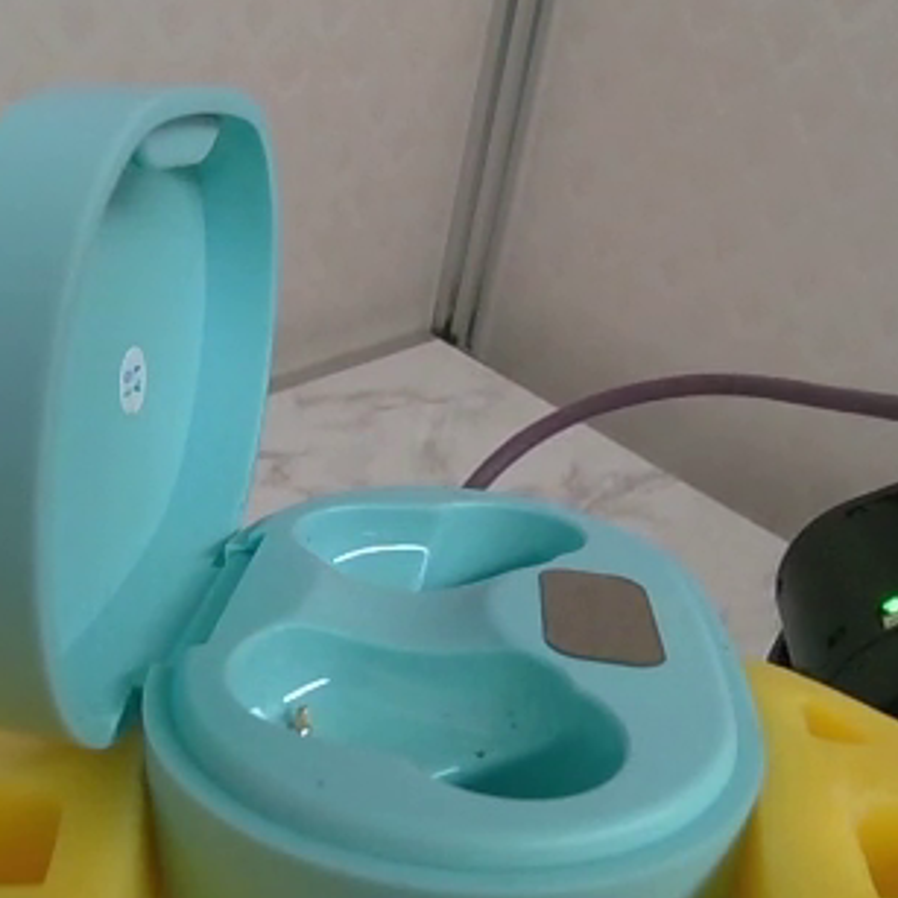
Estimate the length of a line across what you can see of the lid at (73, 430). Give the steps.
True size ≈ 4.2 cm
Edges: (27, 729), (128, 87)
Size in pixels = √((128 - 27)² + (729 - 87)²) = 650 px
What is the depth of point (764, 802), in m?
0.07
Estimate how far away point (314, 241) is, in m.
0.85
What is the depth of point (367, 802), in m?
0.07
